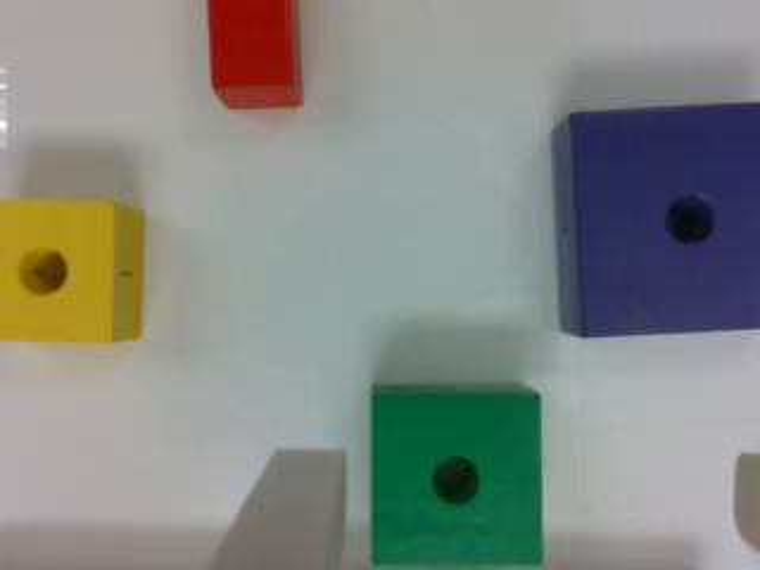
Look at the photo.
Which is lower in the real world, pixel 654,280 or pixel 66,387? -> Pixel 66,387
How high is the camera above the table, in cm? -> 27.6 centimetres
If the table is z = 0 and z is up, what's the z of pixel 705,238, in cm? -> 2.7 centimetres
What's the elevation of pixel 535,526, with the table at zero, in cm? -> 2.9 centimetres
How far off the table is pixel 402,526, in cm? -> 2.9 centimetres
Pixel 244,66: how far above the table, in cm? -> 2.7 centimetres
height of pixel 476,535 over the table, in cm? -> 2.9 centimetres
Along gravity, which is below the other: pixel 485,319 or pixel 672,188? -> Pixel 485,319
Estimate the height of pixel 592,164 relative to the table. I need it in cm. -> 2.7 centimetres
